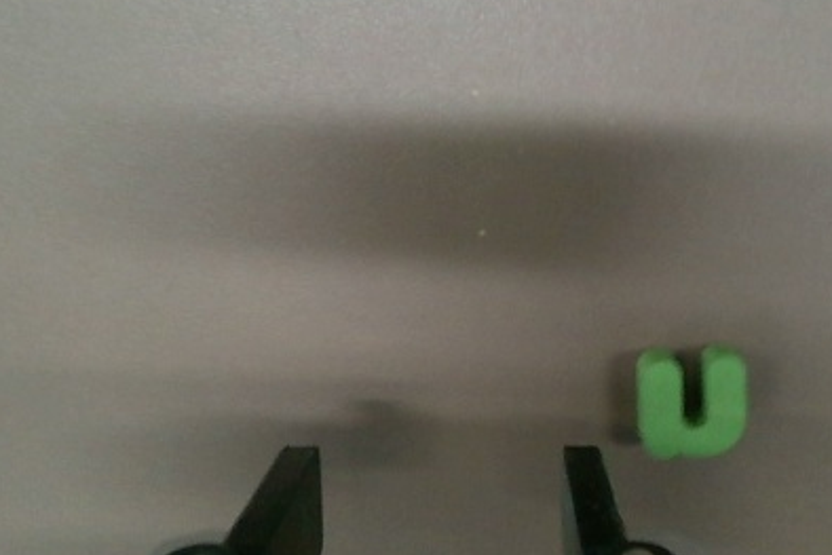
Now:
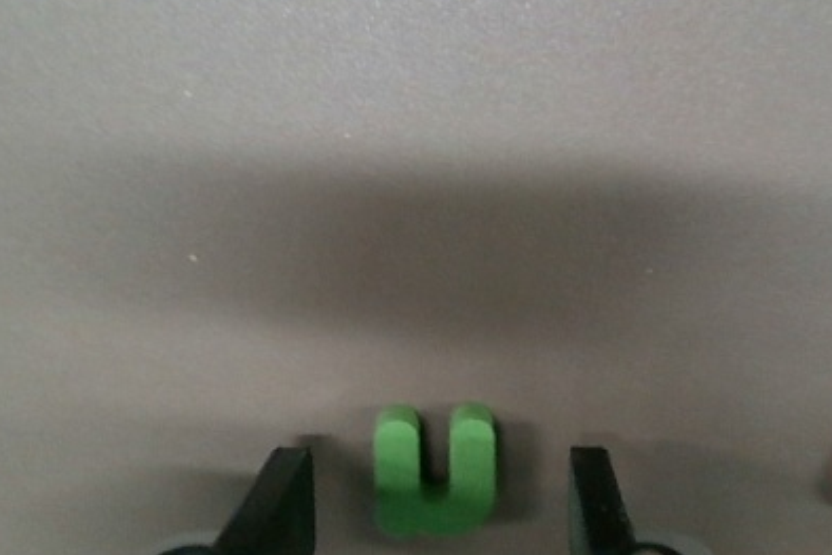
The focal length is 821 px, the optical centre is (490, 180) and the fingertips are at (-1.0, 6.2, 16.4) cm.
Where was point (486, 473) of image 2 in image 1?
[740, 401]
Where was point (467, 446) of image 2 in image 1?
[725, 380]
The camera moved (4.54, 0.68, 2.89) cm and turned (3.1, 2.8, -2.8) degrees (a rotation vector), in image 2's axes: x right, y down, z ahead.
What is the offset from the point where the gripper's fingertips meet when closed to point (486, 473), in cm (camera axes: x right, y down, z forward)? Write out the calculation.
Same point in image 1: (740, 401)
Lens distortion: small
Without the rotation = (740, 401) rotated by (-3.1, -2.8, 2.8) degrees = (688, 457)
Shift in x = 688 - 486 = 202 px
Pixels from centre = 688 - 490 = 198 px
Depth = (focal length × move right - pixels from centre × move ahead) / shift = (821 × 4.54 - 198 × 2.89) / 202 = (3727.34 - 572.22) / 202 = 3155.12 / 202 = 15.6 cm
Right of the camera = (x - centre x) × depth / focal length = (486 - 490) × 15.6 / 821 = -0.1 cm
Down from the camera = (y - centre y) × depth / focal length = (473 - 180) × 15.6 / 821 = 5.6 cm
Offset = (right, down, depth) - fingertips = (-0.1, 5.6, 15.6) - (-1.0, 6.2, 16.4) = (0.9, -0.6, -0.8) cm
If I closed now, would that point be between the fingertips? yes
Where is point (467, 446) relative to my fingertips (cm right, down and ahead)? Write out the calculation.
Same point in image 1: (725, 380)
Lens distortion: small
Without the rotation = (725, 380) rotated by (-3.1, -2.8, 2.8) degrees = (674, 435)
Shift in x = 674 - 467 = 207 px
Pixels from centre = 674 - 490 = 184 px
Depth = (focal length × move right - pixels from centre × move ahead) / shift = (821 × 4.54 - 184 × 2.89) / 207 = (3727.34 - 531.76) / 207 = 3195.58 / 207 = 15.4 cm
Right of the camera = (x - centre x) × depth / focal length = (467 - 490) × 15.4 / 821 = -0.4 cm
Down from the camera = (y - centre y) × depth / focal length = (446 - 180) × 15.4 / 821 = 5.0 cm
Offset = (right, down, depth) - fingertips = (-0.4, 5.0, 15.4) - (-1.0, 6.2, 16.4) = (0.6, -1.2, -1.0) cm
If I closed now, would that point be between the fingertips? maybe
